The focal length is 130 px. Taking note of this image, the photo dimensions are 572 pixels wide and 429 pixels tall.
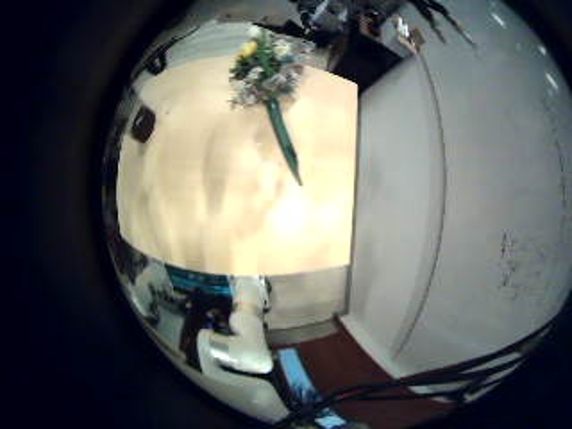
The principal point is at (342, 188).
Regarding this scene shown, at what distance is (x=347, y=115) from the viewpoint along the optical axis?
1.568ft

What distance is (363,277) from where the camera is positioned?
104.5 cm

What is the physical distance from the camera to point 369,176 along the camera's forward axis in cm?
111.0

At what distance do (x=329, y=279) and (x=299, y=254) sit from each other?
3.303ft

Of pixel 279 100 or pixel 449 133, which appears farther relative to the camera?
pixel 449 133

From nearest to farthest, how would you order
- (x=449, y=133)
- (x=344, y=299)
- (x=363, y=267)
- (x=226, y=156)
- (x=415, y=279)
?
1. (x=226, y=156)
2. (x=449, y=133)
3. (x=415, y=279)
4. (x=363, y=267)
5. (x=344, y=299)

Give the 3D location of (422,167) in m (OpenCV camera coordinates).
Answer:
(0.457, -0.125, 0.693)

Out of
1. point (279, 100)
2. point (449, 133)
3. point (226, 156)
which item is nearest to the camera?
point (226, 156)

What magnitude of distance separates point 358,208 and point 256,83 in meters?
1.119

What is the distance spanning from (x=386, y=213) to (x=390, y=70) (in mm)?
1228

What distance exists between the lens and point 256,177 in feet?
1.115

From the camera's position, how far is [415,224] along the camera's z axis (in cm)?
70.5

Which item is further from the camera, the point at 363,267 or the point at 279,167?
the point at 363,267

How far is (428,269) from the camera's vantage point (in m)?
0.587

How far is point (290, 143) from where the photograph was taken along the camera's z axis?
13.54 inches

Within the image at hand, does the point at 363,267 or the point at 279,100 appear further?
the point at 363,267

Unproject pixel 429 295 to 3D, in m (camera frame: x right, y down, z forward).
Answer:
(0.487, 0.600, 0.531)

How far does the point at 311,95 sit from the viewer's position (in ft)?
1.344

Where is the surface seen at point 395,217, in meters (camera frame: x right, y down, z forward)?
(0.349, 0.187, 0.839)

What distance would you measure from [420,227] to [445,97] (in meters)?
0.759

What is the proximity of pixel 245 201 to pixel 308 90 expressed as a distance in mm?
422

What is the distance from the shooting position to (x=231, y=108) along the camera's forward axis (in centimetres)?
28.9

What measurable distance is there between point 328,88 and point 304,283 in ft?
4.600
